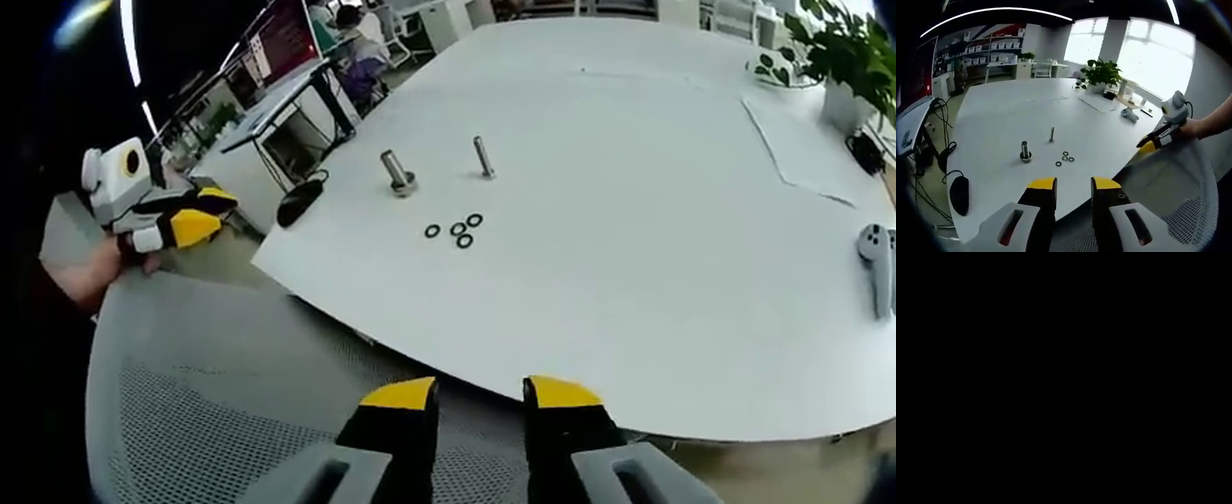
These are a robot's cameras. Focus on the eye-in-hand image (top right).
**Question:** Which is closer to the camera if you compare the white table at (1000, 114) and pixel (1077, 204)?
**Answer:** pixel (1077, 204)

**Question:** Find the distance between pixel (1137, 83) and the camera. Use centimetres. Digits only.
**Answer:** 211.6

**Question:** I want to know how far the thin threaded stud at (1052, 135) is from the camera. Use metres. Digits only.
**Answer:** 0.399

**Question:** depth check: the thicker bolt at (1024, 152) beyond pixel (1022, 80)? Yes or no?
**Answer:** No

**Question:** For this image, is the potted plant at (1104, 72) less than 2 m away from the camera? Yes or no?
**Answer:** Yes

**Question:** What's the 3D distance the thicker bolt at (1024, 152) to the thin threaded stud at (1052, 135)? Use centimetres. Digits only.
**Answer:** 12.5

